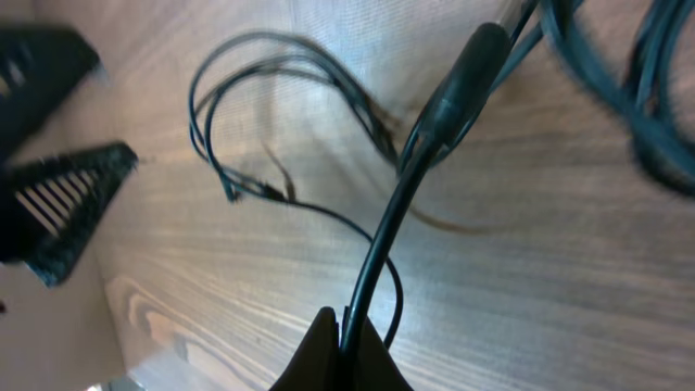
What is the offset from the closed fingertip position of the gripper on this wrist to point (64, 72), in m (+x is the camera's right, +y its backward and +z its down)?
(-0.083, -0.008, -0.071)

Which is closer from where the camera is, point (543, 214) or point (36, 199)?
point (543, 214)

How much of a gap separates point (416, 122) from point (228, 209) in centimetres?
20.8

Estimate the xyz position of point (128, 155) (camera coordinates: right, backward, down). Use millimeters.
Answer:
(-119, -194, -21)

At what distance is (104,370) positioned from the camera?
688 millimetres

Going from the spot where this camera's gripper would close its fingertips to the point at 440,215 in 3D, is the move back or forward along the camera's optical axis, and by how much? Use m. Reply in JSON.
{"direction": "forward", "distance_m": 0.096}

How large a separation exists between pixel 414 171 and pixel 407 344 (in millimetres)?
184

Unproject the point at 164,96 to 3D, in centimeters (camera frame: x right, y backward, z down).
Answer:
(-18.7, -36.4, -10.2)

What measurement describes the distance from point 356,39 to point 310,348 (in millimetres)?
179

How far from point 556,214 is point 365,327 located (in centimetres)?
11.9

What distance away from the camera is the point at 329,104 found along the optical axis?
0.225 metres

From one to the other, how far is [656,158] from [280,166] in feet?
0.705

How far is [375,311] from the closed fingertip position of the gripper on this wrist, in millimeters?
150

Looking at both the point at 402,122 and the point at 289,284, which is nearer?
the point at 402,122

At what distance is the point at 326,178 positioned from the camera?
0.788 ft

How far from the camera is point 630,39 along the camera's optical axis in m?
0.128

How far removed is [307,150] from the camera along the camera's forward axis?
0.246 m

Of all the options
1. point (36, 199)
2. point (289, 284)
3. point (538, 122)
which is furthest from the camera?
point (289, 284)

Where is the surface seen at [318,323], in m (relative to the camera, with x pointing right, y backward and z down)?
(-0.006, -0.081, 0.029)

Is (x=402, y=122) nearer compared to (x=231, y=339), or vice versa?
(x=402, y=122)

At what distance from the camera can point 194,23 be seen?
30.3 cm

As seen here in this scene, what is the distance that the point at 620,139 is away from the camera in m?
0.135

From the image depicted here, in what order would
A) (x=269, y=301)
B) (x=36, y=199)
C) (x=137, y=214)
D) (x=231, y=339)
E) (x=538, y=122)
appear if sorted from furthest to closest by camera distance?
(x=137, y=214) → (x=231, y=339) → (x=269, y=301) → (x=36, y=199) → (x=538, y=122)

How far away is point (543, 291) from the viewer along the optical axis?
0.165 metres

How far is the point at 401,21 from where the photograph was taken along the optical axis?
18.2cm

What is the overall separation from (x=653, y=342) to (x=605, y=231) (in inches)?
1.89

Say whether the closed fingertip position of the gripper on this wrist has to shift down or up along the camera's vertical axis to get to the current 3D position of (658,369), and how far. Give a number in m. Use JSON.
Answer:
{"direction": "down", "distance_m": 0.037}
